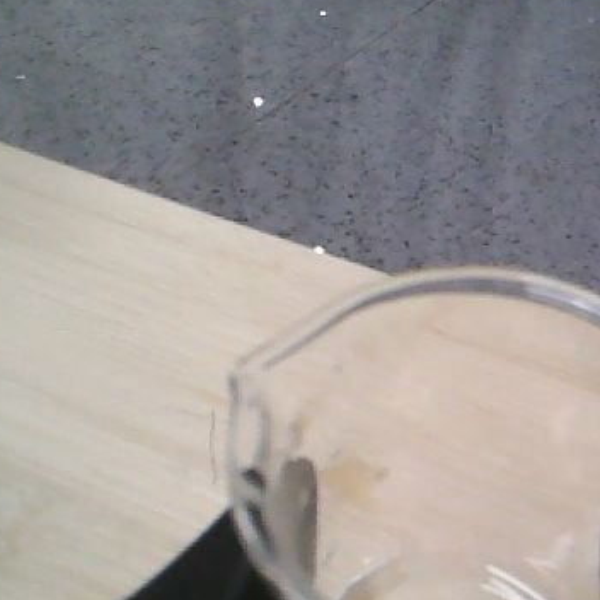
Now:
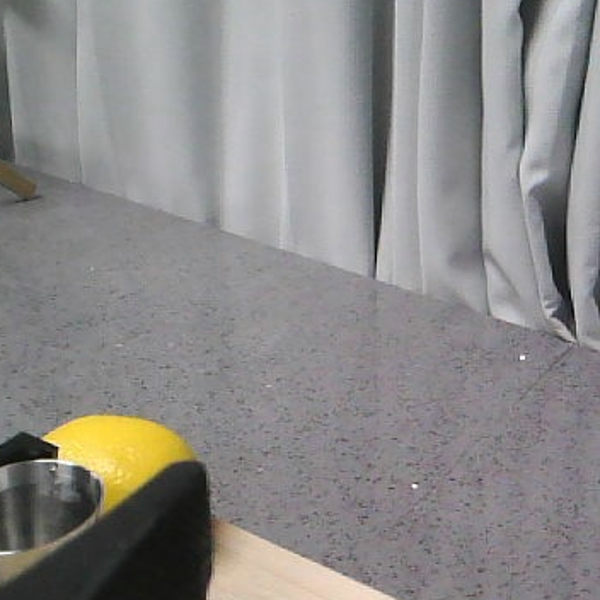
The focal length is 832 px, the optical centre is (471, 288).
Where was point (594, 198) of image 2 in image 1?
out of view
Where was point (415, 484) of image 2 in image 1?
[258, 99]
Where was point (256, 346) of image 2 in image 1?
out of view
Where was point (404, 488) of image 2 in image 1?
[242, 103]
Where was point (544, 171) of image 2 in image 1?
out of view
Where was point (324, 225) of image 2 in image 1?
out of view
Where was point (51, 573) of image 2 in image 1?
on the gripper
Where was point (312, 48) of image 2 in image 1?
out of view
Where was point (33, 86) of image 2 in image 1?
out of view
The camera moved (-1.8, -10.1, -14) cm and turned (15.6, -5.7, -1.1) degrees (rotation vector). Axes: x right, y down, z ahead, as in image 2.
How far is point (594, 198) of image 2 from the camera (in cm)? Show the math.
In image 1: out of view, so can't triangulate
Depth ≈ 61.9 cm
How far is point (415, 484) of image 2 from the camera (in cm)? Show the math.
In image 1: (258, 99)
Lens distortion: small
Corrected for the turn = (258, 99) rotated by (-15.6, 5.7, 1.1) degrees = (350, 327)
Parallax in y = 327 − 484 = -157 px
Pixels from centre = 327 − 288 = 39 px
Depth = (focal length × move down − pixels from centre × move ahead) ÷ parallax = (832 × (-10.1) − 39 × (-14)) ÷ (-157) = (-8403.2 − (-546)) ÷ (-157) = -7857.2 ÷ (-157) = 50.0 cm
